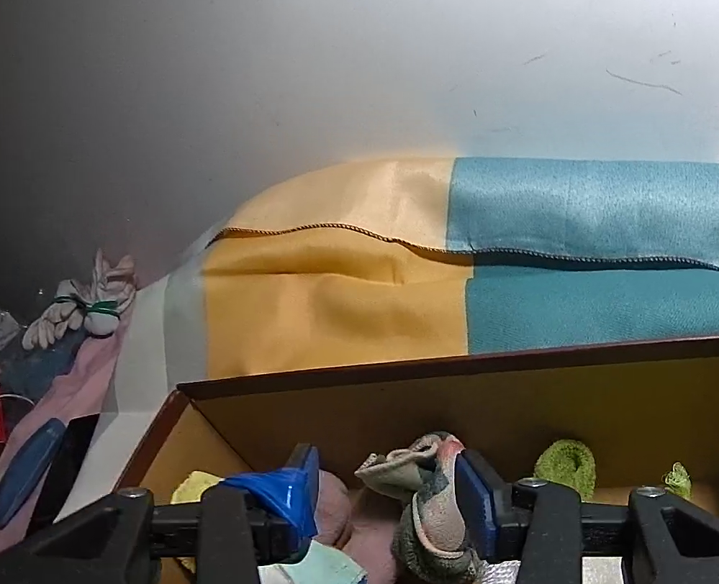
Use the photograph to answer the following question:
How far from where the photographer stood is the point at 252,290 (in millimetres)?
465

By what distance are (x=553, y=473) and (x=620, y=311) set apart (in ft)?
0.541

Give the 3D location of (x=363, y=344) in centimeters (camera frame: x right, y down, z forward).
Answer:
(0.3, 4.1, 42.7)

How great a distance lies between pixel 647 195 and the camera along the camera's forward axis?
0.370 m

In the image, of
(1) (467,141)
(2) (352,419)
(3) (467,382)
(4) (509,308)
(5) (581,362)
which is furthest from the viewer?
(1) (467,141)

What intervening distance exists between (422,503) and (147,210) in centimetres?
54.6

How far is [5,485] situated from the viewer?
48.6 centimetres

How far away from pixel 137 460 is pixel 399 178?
0.318m

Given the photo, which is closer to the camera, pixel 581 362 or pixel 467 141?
pixel 581 362

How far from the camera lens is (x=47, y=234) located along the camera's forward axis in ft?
2.451

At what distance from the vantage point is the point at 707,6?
30.2cm

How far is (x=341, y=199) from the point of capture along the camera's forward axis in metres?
0.472

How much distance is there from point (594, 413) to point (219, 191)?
1.551 feet

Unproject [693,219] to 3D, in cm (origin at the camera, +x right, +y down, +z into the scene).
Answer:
(25.4, -5.9, 35.2)

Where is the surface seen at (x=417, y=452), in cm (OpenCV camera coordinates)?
(2.6, 7.4, 24.1)

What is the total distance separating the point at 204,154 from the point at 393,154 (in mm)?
213

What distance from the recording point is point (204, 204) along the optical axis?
0.601 m

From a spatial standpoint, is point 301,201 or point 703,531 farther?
point 301,201

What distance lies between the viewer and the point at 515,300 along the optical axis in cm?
38.1

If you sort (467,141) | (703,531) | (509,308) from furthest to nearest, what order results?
(467,141), (509,308), (703,531)

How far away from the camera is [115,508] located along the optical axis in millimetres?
79

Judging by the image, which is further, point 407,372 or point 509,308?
point 509,308

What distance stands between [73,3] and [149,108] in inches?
6.45
